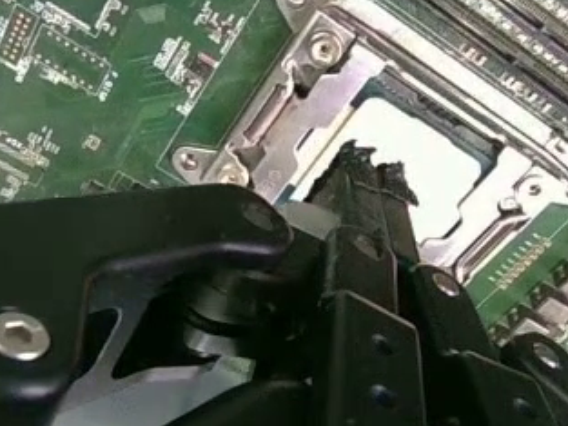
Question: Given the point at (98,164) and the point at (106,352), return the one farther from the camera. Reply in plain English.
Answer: I think the point at (98,164).

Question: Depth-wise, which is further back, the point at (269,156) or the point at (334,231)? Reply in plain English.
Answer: The point at (269,156), by depth.

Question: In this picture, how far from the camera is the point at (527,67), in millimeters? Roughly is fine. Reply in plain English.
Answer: Estimated at 181 mm.

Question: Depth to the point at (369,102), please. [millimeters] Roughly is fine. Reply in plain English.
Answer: 184 mm or so.

